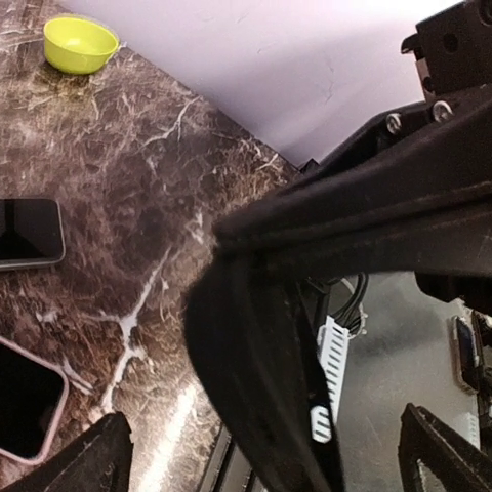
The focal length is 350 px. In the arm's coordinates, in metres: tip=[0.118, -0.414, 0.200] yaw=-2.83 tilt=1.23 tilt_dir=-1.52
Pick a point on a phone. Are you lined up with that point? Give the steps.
Phone: at (7, 233)
Where the gripper would land if lowered straight down: (113, 463)
Error right in the image: about -0.135 m
Error up in the image: about 0.152 m
Image right, in the arm's axes = (cos(yaw), sin(yaw)) = (cos(-2.83), sin(-2.83)) = (-0.952, -0.307)
Image up, in the arm's axes = (-sin(yaw), cos(yaw)) = (0.307, -0.952)
Move = error right * image right + error up * image up = -0.135 * (-0.952, -0.307) + 0.152 * (0.307, -0.952) = (0.175, -0.103) m
Target = tip + move = (0.118, -0.414) + (0.175, -0.103) = (0.293, -0.517) m
Length of the move = sqrt(0.175^2 + (-0.103)^2) = 0.203 m
Lined up (within 0.02 m)? 0.203 >= 0.02, so no
